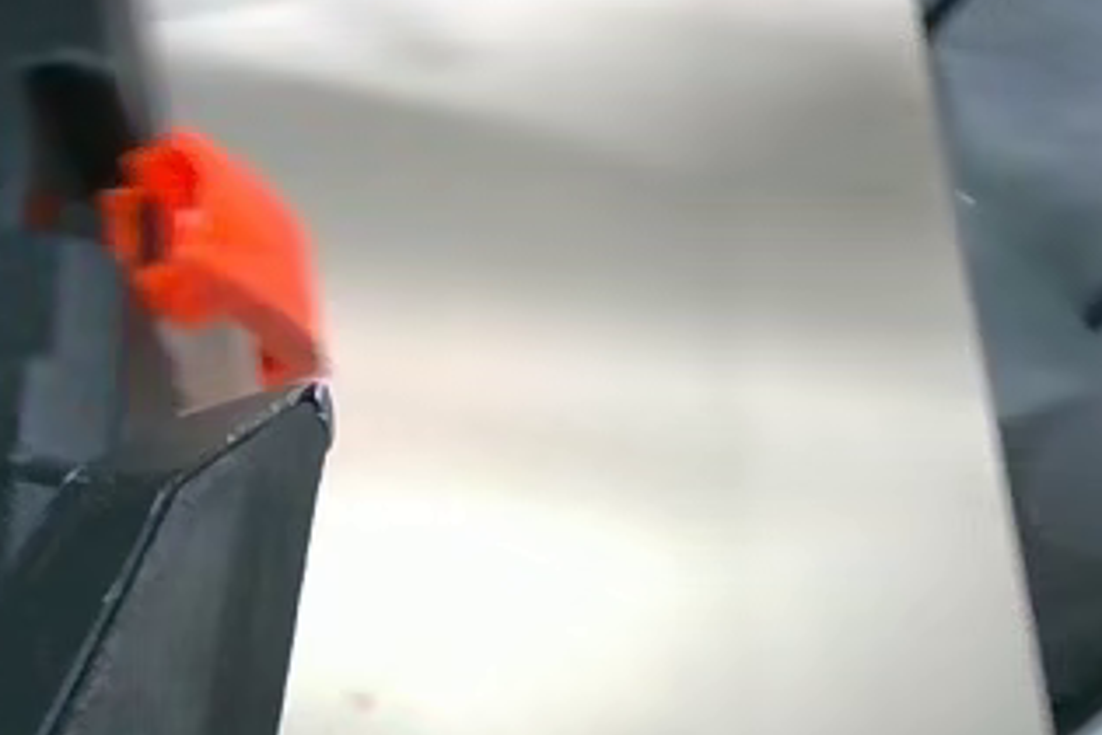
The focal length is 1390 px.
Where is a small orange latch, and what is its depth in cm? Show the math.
Position in the image: (204, 232)
Edge pixels: (123, 185), (315, 318)
Size in the image = √((315 − 123)² + (318 − 185)²) = 234 px
Physical size ≈ 3.3 cm
Distance = focal length × physical size ÷ size in the image = 1390 × 3.3 ÷ 234 = 19.6 cm
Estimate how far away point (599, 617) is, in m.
0.223
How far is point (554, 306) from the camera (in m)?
0.263
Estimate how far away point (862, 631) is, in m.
0.230
